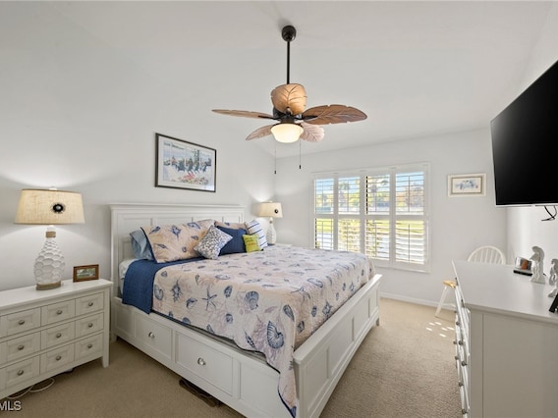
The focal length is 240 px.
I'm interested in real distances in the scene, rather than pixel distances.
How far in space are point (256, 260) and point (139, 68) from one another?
2666mm

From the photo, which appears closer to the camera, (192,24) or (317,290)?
(317,290)

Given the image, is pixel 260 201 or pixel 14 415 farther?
pixel 260 201

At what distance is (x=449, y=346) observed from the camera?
8.47 ft

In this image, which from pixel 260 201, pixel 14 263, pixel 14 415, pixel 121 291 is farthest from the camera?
pixel 260 201

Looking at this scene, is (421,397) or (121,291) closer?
(421,397)

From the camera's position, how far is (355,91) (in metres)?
2.83

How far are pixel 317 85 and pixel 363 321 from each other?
102 inches

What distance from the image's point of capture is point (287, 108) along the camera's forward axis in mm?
1865

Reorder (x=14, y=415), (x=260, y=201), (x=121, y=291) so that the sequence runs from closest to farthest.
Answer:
(x=14, y=415) < (x=121, y=291) < (x=260, y=201)

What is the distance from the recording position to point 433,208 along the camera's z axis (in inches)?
145

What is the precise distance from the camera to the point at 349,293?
7.67 ft

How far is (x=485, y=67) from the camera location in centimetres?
231

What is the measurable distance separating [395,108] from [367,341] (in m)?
2.74

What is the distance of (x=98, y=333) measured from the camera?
2.02m

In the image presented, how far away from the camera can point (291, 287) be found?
1673 millimetres

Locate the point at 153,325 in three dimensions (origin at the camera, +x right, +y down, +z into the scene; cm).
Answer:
(-111, 103, 210)

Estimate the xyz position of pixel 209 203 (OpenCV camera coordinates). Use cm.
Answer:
(-107, -8, 370)

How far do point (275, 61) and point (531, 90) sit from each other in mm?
2020

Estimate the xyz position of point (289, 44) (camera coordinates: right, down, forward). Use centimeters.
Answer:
(8, -144, 215)

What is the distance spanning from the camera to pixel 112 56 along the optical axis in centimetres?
259

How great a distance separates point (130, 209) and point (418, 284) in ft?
13.4

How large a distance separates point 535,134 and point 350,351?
6.52ft
